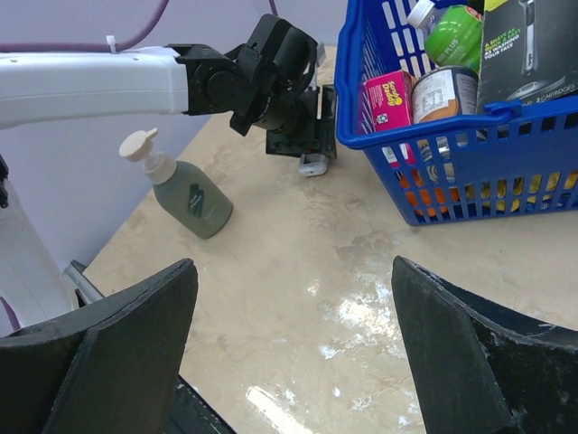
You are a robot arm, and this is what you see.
Taken left-right from the claw, the pink box at (390, 98) is located 10 cm right.
The approach depth from the fingertips to the pink box at (390, 98) is about 27 cm.
